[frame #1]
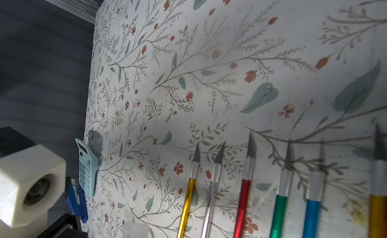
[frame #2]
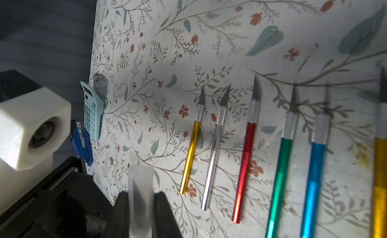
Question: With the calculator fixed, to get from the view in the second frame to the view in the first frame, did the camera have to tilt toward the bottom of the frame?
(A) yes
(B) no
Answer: B

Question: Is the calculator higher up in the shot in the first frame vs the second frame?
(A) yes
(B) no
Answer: B

